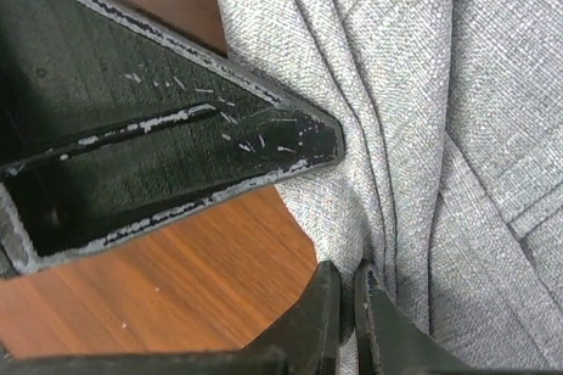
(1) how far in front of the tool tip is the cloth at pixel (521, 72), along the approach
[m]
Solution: 0.015 meters
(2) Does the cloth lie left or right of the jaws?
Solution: Right
